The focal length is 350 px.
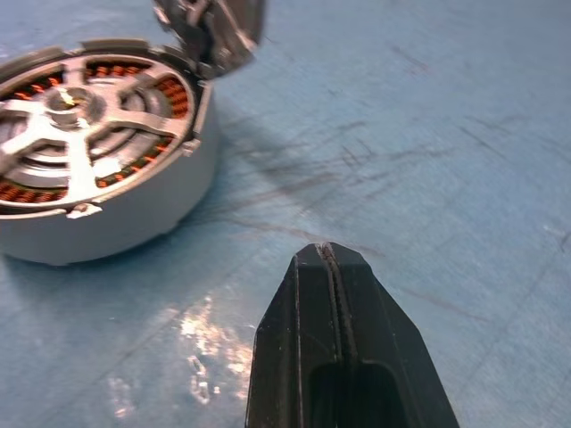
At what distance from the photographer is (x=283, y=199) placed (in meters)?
0.139

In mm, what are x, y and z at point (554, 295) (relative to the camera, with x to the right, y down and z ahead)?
(90, 26, 115)

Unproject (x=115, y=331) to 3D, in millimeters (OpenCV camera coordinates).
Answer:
(-51, 36, 111)

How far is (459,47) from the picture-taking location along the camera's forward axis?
193 millimetres

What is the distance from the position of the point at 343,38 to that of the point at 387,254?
0.138 m

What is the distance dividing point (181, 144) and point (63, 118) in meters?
0.047

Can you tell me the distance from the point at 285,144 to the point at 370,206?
0.047 metres

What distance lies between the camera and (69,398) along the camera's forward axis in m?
0.100

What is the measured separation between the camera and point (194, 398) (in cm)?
10.0

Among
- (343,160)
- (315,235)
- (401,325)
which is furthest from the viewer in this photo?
(343,160)

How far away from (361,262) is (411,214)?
2.39 inches

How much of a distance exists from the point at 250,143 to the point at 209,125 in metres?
0.031

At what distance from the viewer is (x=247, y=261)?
0.405 ft

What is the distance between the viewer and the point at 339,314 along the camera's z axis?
0.067m

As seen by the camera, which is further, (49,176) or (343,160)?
(343,160)

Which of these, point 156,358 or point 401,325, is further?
point 156,358

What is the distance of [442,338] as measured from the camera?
0.108 meters

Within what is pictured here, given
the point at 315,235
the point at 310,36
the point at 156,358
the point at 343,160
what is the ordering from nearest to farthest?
1. the point at 156,358
2. the point at 315,235
3. the point at 343,160
4. the point at 310,36

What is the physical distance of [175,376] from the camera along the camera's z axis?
10.3 centimetres

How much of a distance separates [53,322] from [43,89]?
0.091m

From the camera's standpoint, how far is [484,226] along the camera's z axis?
0.426ft

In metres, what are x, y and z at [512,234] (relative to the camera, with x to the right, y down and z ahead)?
(0.085, 0.006, 0.128)

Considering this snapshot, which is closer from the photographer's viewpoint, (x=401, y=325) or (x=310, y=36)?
(x=401, y=325)
